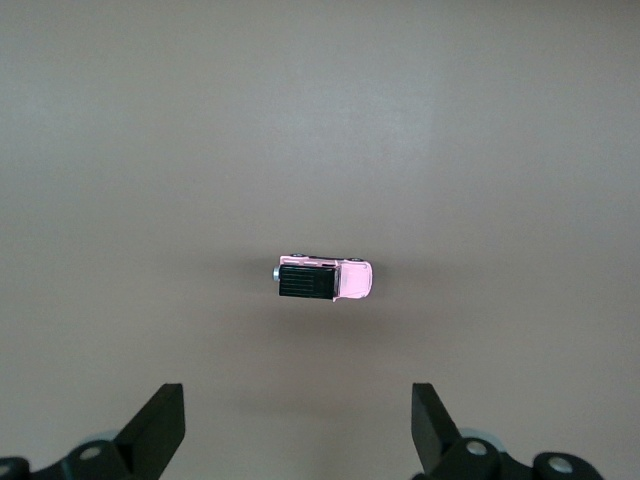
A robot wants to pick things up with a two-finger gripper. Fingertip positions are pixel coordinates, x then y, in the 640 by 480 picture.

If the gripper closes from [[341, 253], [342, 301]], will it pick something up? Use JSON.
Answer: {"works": true}

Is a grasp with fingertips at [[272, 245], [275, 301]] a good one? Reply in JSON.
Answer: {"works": false, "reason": "slips"}

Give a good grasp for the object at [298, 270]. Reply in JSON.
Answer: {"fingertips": [[305, 300], [334, 251]]}

